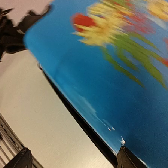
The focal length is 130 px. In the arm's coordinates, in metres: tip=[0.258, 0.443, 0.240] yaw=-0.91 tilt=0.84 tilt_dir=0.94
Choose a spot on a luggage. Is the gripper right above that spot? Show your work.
Luggage: pixel (137, 86)
Where the gripper would land: (102, 139)
Gap right in the picture ≈ 0.060 m
Gap up in the picture ≈ 0.059 m
Picture right, in the arm's axes = (cos(yaw), sin(yaw)) = (cos(-0.91), sin(-0.91)) = (0.614, -0.790)
Picture up, in the arm's axes = (-sin(yaw), cos(yaw)) = (0.790, 0.614)
Move = gap right * picture right + gap up * picture up = 0.060 * (0.614, -0.790) + 0.059 * (0.790, 0.614) = (0.083, -0.011) m
Target = tip + move = (0.258, 0.443) + (0.083, -0.011) = (0.341, 0.432) m
Length of the move = sqrt(0.083^2 + (-0.011)^2) = 0.084 m
Lined up (within 0.02 m)? 0.084 >= 0.02, so no
